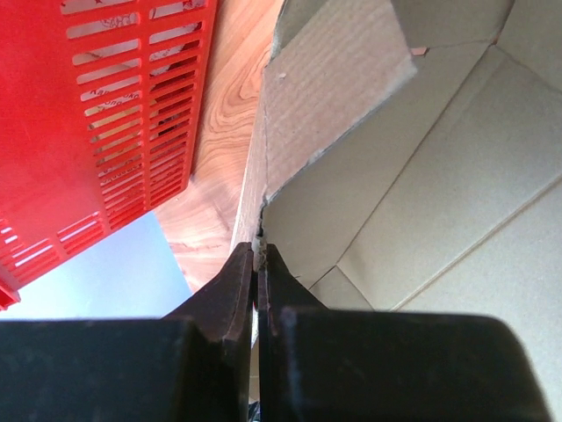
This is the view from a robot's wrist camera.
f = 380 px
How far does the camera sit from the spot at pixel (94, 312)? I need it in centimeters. about 68.9 cm
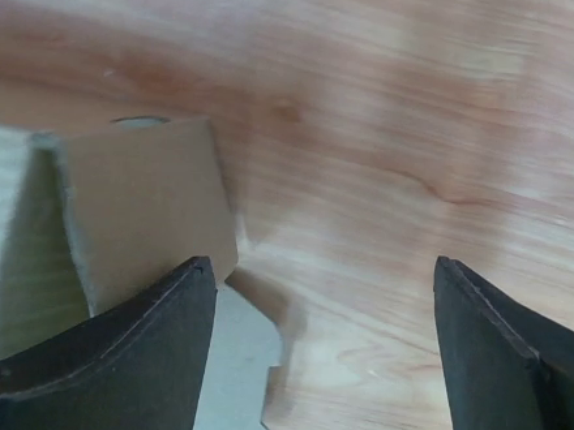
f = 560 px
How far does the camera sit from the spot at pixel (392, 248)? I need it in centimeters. about 19.6 cm
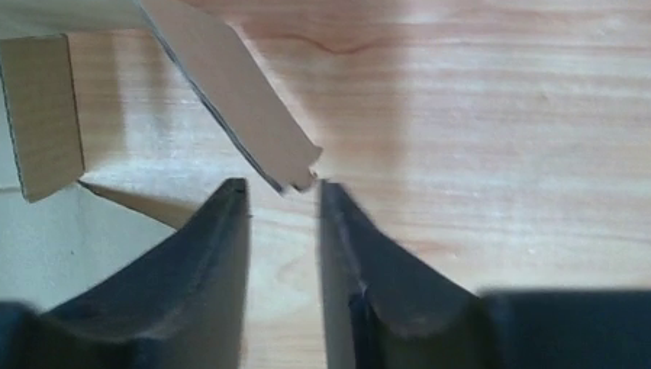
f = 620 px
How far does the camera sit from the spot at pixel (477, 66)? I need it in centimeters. about 18.4 cm
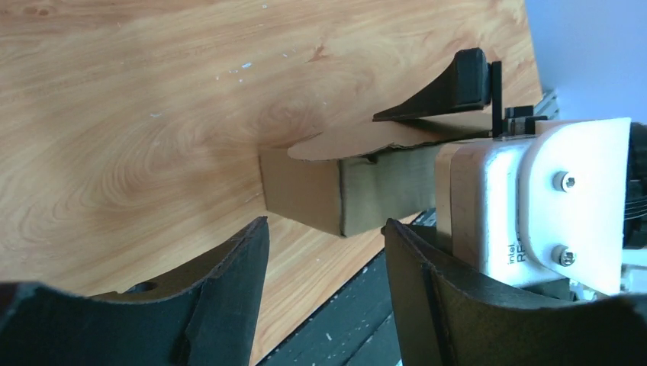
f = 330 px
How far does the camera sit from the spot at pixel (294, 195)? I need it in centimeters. about 22.7 cm
